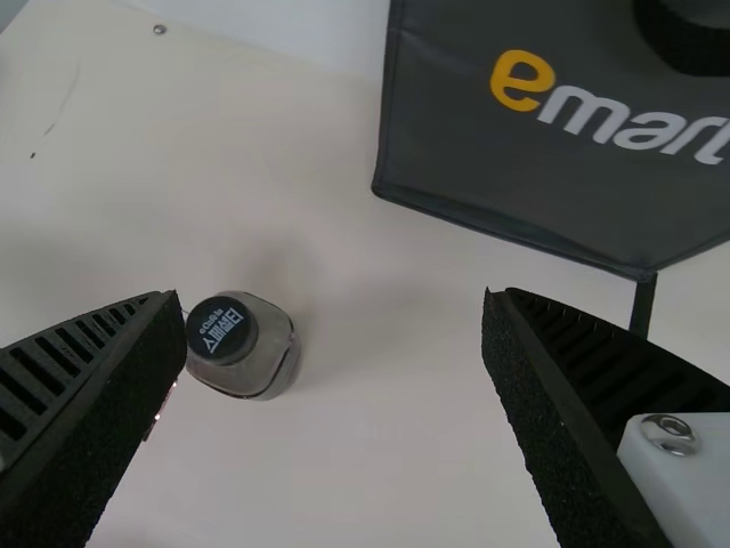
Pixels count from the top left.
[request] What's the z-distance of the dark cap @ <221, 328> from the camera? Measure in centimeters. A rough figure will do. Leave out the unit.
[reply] 26
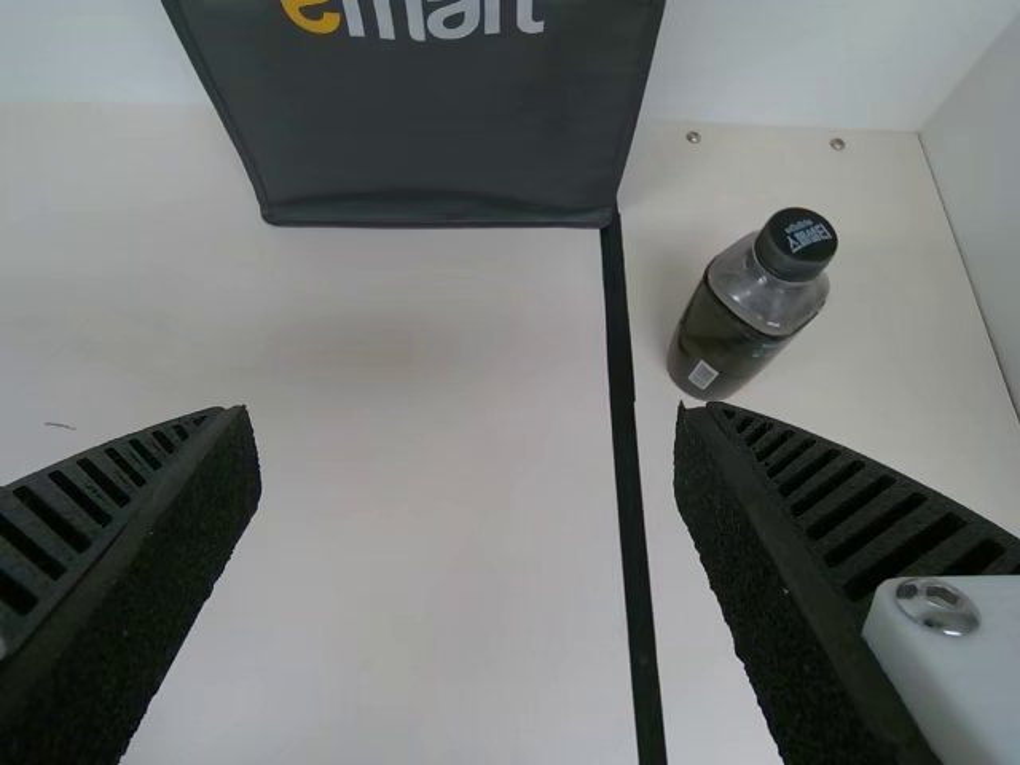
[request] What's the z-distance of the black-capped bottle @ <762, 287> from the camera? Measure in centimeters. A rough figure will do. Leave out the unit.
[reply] 36
